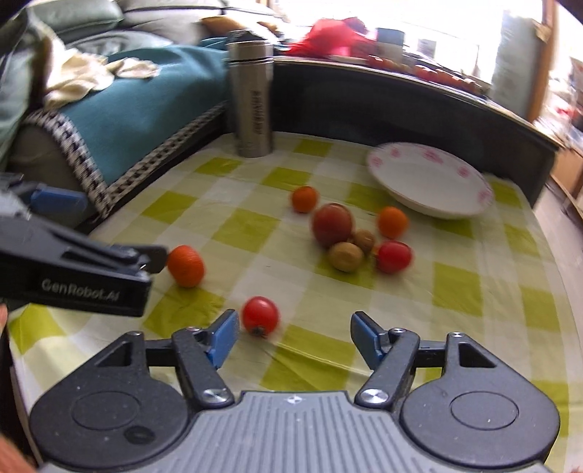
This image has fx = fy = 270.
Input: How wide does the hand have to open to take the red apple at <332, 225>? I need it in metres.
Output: Approx. 0.040 metres
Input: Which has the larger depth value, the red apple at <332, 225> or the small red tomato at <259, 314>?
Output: The red apple
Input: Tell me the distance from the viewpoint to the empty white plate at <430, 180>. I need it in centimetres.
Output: Approx. 34.7 centimetres
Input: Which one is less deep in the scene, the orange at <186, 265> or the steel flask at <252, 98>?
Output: The orange
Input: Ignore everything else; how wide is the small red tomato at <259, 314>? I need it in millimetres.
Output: Approx. 29 millimetres
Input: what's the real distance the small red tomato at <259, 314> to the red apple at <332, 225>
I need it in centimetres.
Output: Approx. 10.7 centimetres
